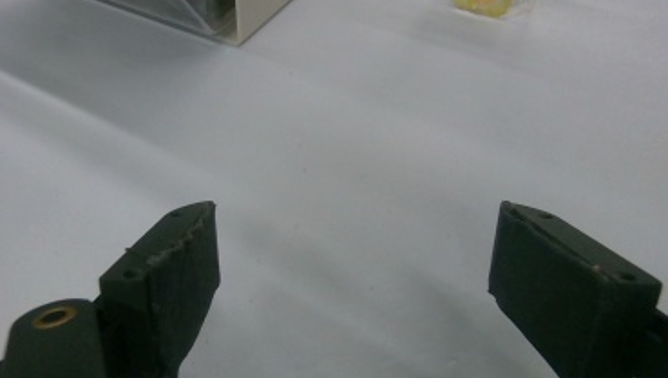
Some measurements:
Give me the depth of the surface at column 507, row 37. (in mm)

about 198mm

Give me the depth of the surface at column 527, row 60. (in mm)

about 189mm

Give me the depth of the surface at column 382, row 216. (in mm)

about 140mm

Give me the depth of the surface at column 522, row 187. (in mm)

about 148mm

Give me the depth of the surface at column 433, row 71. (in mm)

about 183mm

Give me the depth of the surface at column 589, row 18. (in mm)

about 209mm

